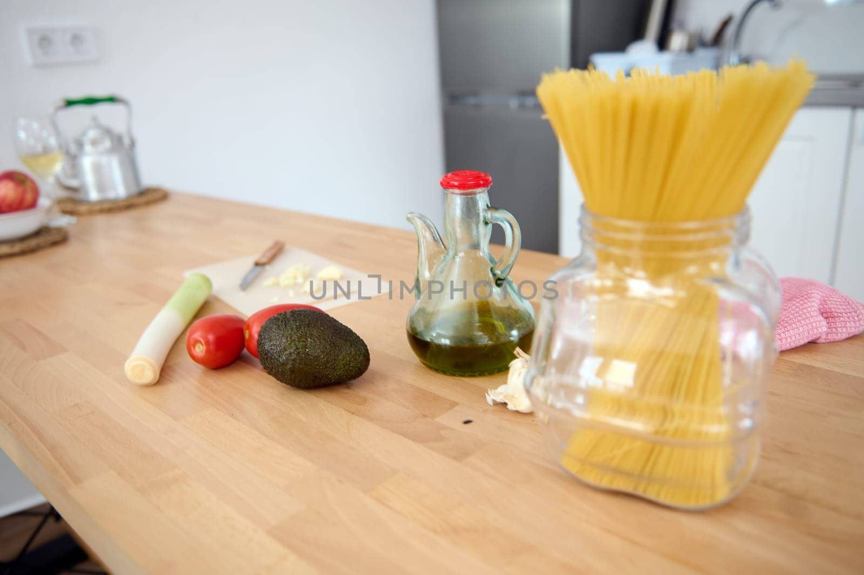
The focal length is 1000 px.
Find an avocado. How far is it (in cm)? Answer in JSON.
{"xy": [311, 350], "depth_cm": 81.0}
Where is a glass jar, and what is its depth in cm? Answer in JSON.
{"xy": [657, 357], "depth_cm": 67.5}
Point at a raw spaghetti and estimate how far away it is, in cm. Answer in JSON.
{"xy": [661, 188], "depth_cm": 65.7}
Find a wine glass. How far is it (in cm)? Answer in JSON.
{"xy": [41, 155], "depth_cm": 150.0}
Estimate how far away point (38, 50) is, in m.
1.706
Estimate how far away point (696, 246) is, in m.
0.666
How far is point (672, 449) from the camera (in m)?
0.679
